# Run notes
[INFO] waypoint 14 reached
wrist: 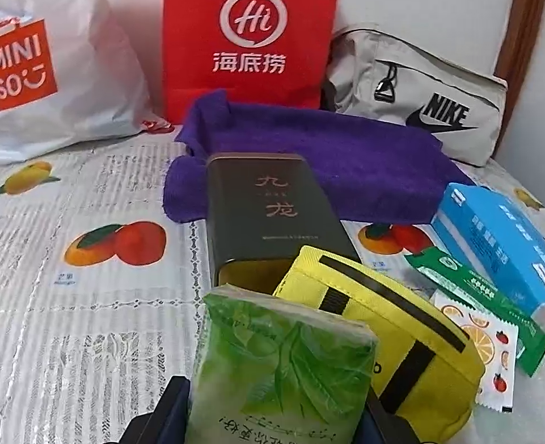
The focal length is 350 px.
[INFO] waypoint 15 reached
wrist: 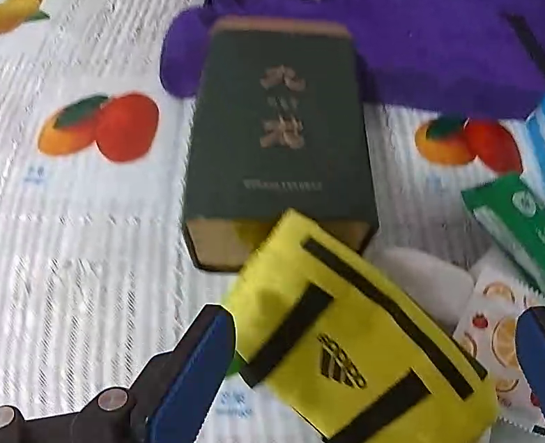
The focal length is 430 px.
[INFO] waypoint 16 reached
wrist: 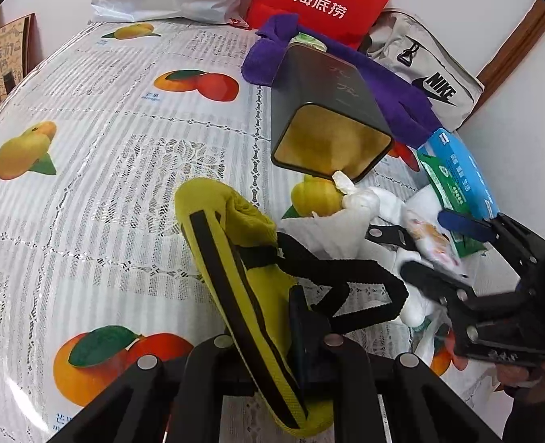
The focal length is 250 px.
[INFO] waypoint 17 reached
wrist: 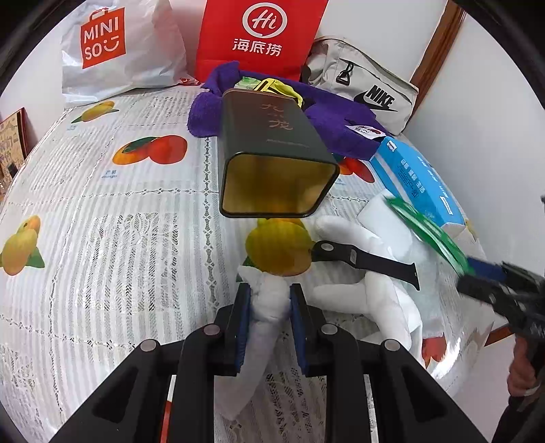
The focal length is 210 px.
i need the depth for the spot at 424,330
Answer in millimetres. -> Roughly 147mm
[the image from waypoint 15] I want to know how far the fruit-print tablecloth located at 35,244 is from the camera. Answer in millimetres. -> Roughly 215mm
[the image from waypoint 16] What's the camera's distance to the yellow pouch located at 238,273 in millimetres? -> Roughly 71mm
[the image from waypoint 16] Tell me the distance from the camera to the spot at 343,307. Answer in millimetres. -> Roughly 146mm
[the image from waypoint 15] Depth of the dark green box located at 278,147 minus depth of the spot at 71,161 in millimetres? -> Roughly -63mm
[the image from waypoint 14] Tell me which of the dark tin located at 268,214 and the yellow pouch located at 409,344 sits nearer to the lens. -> The yellow pouch
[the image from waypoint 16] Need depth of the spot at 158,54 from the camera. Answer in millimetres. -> Roughly 213mm
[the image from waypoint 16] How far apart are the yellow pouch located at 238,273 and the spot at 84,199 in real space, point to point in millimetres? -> Roughly 117mm
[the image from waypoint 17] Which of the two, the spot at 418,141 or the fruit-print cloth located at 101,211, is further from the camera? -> The spot at 418,141
